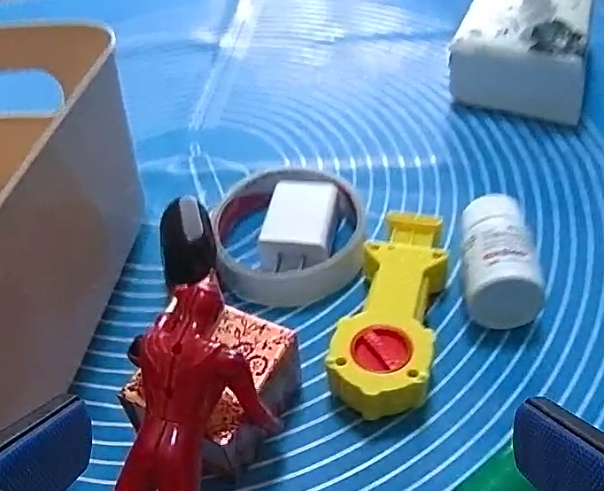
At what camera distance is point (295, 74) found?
0.489 meters

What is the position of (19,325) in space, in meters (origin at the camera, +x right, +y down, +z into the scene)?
(-0.110, 0.031, 0.240)

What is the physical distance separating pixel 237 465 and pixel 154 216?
0.181m

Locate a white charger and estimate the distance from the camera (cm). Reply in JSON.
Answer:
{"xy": [307, 225], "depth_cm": 33.7}

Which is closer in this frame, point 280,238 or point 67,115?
point 67,115

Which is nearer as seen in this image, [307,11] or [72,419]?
[72,419]

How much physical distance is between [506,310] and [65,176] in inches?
8.04

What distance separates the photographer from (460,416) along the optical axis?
0.276 meters

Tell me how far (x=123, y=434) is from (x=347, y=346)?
10.9 cm

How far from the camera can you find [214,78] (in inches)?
19.53

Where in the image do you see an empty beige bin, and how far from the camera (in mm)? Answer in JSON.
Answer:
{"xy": [104, 88], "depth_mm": 297}

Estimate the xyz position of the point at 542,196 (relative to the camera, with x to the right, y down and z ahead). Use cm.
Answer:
(14.1, -2.9, 37.0)

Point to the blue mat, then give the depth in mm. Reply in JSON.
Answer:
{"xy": [387, 52], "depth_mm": 500}

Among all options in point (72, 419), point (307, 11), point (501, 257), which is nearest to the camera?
point (72, 419)

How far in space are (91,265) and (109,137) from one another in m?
0.063

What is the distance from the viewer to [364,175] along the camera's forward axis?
1.298 feet

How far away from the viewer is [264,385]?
0.841 ft

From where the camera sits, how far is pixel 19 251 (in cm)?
23.3

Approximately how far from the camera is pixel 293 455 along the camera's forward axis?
0.886ft

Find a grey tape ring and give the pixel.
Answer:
[245,278]

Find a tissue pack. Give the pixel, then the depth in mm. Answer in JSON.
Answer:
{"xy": [524, 52], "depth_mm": 394}

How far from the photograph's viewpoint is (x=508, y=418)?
0.272m

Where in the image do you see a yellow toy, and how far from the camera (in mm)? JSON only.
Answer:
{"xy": [391, 311], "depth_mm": 290}
